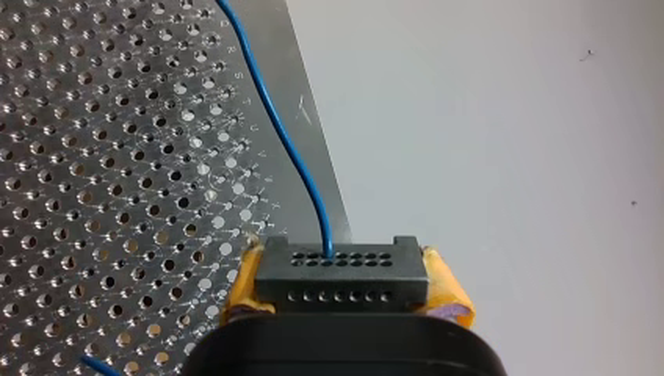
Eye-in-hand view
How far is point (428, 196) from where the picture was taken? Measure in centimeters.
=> 38.4 cm
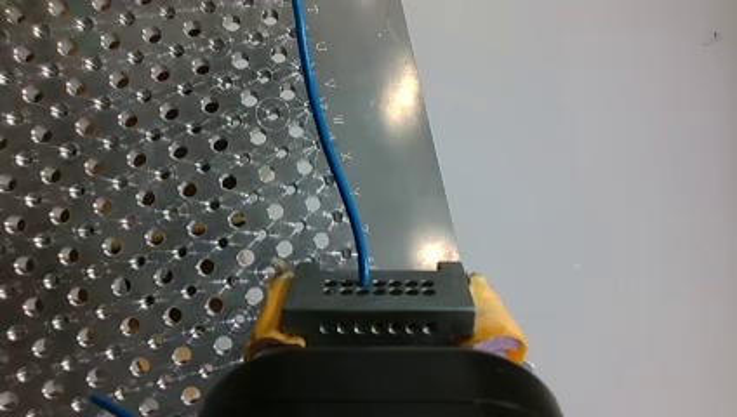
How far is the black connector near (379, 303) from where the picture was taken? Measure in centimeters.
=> 10.9 cm
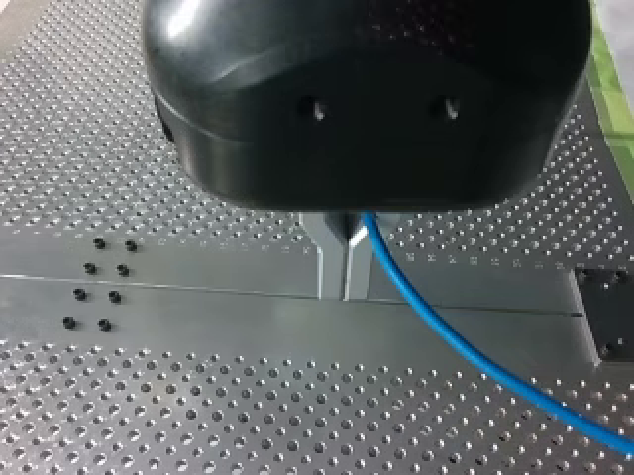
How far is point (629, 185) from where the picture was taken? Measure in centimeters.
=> 65.7 cm
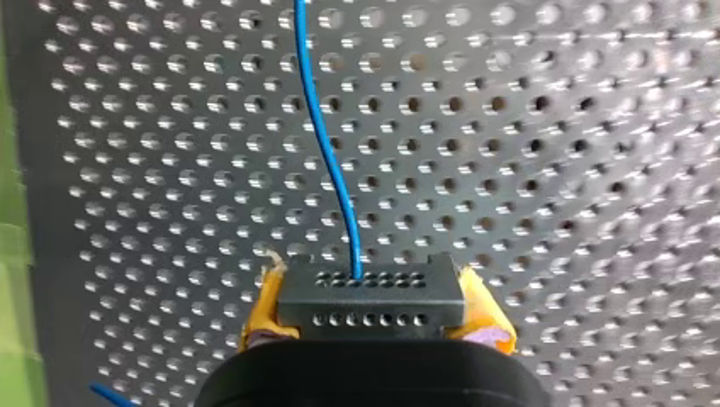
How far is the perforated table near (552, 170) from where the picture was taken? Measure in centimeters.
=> 25.2 cm
